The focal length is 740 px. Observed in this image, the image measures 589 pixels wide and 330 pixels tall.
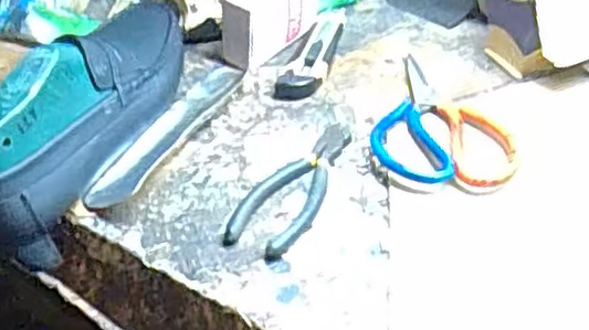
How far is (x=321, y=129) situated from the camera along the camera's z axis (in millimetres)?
602

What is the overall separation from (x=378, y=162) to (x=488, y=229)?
0.332 feet

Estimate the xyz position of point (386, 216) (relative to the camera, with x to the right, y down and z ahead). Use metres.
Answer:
(0.063, 0.036, 0.526)

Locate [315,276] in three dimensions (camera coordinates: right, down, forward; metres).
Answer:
(0.013, 0.071, 0.483)

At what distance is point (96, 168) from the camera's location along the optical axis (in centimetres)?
54.1

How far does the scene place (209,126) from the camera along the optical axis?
0.61m

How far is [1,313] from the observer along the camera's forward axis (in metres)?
0.93

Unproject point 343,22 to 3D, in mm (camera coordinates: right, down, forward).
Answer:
(48, -141, 734)

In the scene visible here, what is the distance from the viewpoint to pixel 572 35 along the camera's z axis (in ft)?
2.02

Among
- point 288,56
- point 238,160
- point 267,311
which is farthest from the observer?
point 288,56

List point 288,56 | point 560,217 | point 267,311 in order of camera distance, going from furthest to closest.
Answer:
point 288,56 → point 560,217 → point 267,311

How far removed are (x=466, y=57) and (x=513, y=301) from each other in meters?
0.29

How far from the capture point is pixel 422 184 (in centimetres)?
54.1

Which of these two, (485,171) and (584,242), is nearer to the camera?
(584,242)

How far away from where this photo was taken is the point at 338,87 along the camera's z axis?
0.66 meters

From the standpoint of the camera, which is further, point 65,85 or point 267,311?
point 65,85

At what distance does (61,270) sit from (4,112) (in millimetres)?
132

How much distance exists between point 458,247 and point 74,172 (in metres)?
0.27

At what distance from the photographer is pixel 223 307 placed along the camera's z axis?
0.47 m

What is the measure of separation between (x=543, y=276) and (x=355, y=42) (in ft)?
1.04

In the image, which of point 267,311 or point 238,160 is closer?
point 267,311

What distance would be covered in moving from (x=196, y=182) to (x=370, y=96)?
7.08 inches

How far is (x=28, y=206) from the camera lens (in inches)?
19.15
